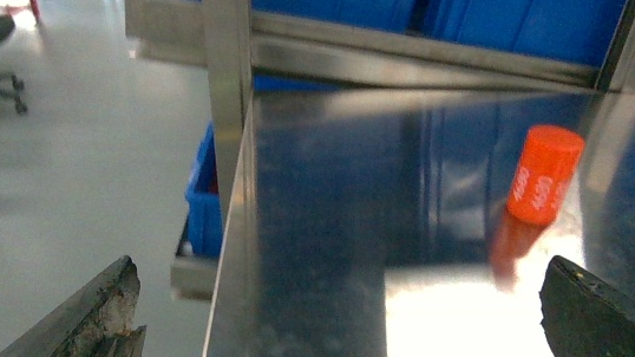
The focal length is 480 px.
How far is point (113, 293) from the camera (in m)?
0.088
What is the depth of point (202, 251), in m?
1.031
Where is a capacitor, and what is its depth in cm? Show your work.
Location: (545, 174)
Edge pixels: (528, 222), (560, 127)
Span in the image = sqrt((560 - 528)^2 + (222 - 127)^2) = 100 px
Physical span ≈ 9.3 cm
Distance = focal length * physical span / span in the image = 480 * 9.3 / 100 = 44.6 cm
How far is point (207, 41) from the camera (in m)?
0.686
